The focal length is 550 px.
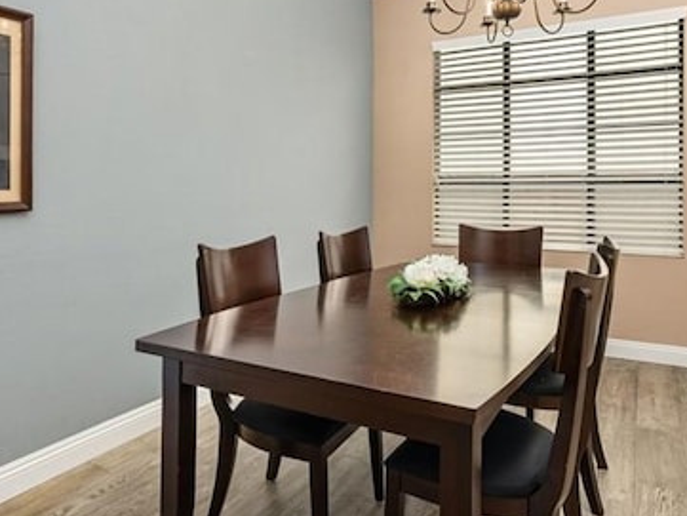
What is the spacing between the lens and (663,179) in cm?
361

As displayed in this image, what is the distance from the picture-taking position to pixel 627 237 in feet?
12.3

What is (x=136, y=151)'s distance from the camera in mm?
2510

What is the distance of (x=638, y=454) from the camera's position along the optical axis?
99.2 inches

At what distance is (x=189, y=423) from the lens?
4.83ft

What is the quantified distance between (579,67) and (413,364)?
130 inches

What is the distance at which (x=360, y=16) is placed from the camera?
14.0ft

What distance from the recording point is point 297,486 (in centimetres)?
226

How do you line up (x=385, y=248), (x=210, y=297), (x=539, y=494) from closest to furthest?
(x=539, y=494)
(x=210, y=297)
(x=385, y=248)

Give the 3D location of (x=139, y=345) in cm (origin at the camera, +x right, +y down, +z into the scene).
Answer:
(-52, 22, 143)

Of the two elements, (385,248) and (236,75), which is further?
(385,248)

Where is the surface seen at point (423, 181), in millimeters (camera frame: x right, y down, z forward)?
(643, -628, 4418)

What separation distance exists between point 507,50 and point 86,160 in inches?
122

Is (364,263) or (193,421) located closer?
(193,421)

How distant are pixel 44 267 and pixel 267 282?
0.90 metres

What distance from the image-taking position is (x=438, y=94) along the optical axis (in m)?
4.28

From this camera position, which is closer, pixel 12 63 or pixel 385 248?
pixel 12 63

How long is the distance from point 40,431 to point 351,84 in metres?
3.09

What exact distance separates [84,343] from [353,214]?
2.39 metres

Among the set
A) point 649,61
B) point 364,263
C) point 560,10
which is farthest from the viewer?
point 649,61

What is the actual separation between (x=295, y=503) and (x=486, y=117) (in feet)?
10.1

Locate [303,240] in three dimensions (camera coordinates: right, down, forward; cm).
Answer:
(-28, -13, 378)

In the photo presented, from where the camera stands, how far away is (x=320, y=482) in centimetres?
167
